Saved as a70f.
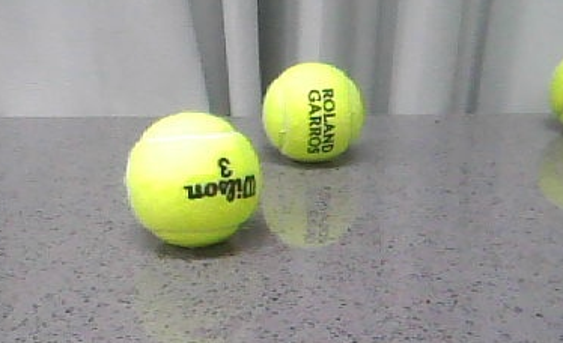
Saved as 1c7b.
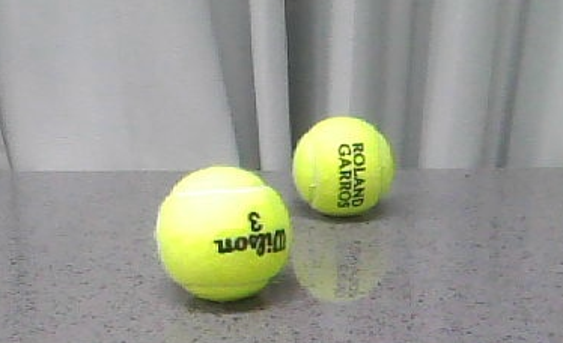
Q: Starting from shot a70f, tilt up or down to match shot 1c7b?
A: up
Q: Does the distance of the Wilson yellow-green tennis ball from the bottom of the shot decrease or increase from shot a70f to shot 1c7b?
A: decrease
